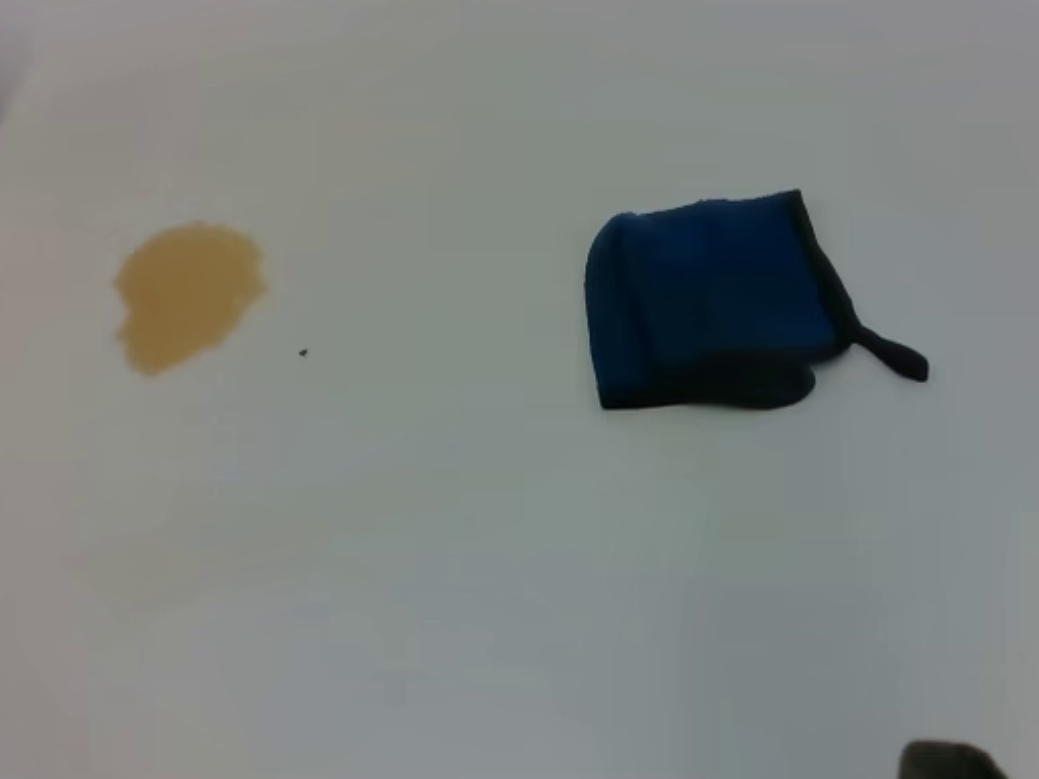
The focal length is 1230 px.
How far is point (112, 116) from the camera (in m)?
0.685
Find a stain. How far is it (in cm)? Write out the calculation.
Location: (188, 293)
Edges: (122, 321), (263, 250)
Apparent size = sqrt((263 - 122)^2 + (321 - 250)^2) = 158 px
Real size ≈ 7.8 cm
Distance = focal length * real size / apparent size = 1230 * 7.8 / 158 = 60.7 cm
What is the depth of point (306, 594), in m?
0.528
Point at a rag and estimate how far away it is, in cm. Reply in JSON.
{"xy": [716, 306], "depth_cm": 59.7}
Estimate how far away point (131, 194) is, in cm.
65.4
